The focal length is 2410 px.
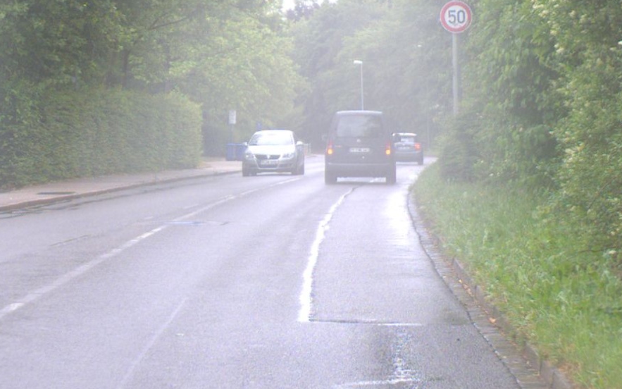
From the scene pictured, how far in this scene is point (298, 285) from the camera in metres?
20.9

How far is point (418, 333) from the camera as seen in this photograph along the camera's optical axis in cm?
1700

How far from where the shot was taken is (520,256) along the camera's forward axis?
2095 cm

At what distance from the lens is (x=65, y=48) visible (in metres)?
58.1

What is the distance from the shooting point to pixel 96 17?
59570 millimetres

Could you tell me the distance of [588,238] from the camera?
67.1ft

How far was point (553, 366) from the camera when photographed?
14.2 meters

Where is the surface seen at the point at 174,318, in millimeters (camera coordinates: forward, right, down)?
(17806, -1009, 904)

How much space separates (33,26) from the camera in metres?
54.5

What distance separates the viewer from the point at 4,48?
186 ft

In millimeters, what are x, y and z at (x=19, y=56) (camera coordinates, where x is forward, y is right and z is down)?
(56954, -6904, -3230)
